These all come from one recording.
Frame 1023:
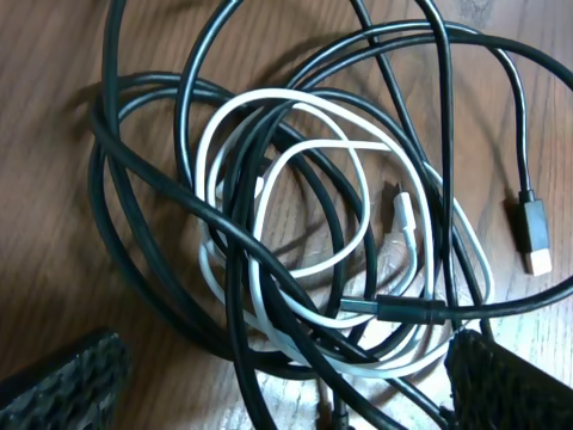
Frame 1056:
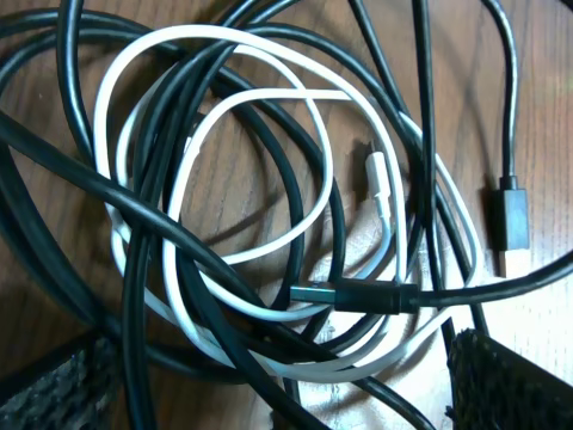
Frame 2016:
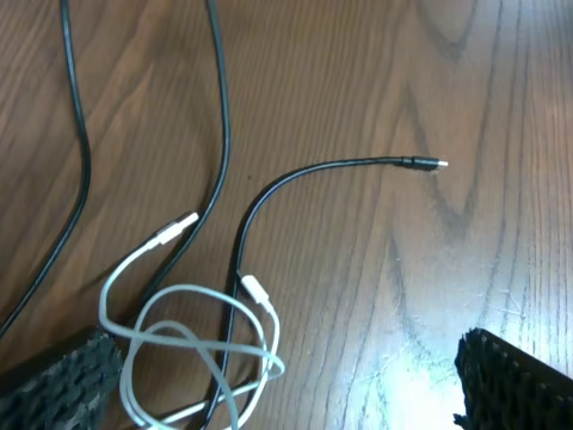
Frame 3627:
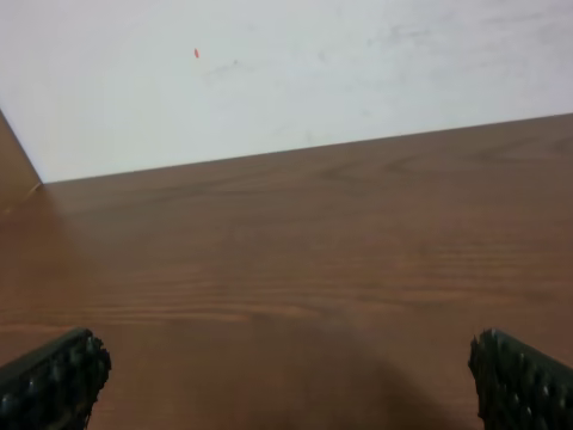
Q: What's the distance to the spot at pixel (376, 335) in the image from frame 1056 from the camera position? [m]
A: About 0.134 meters from the camera.
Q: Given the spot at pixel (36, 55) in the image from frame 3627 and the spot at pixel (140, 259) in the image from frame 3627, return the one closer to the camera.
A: The spot at pixel (140, 259) in the image from frame 3627 is nearer.
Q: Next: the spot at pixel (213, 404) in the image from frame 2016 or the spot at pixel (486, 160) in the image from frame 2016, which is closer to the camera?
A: It's the spot at pixel (213, 404) in the image from frame 2016.
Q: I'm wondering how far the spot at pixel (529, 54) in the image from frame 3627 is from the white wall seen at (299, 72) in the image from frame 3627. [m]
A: roughly 0.318 meters
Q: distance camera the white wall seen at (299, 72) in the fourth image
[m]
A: I'd say 0.562 meters.
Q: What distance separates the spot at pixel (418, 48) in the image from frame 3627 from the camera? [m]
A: 0.532 meters, roughly.
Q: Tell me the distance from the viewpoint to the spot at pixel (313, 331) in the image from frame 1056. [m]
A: That's 0.130 meters.
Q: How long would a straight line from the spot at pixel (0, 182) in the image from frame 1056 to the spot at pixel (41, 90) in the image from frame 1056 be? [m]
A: Around 0.042 meters, point to point.
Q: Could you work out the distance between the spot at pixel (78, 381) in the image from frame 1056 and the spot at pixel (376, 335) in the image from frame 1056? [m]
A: I get 0.092 meters.
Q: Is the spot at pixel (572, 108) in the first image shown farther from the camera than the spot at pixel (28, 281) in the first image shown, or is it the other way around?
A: The farther one is the spot at pixel (572, 108) in the first image shown.
